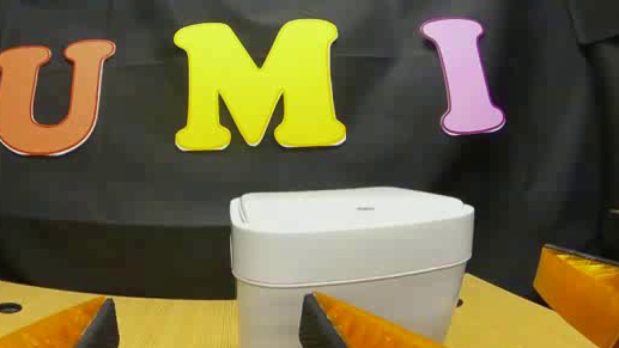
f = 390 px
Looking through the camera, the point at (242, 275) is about 241 millimeters away.
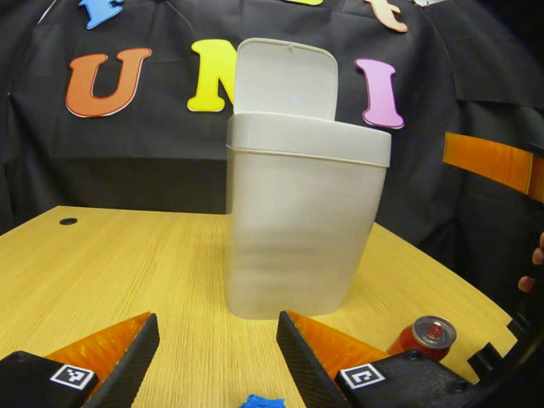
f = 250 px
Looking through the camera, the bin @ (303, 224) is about 261 millimeters away.
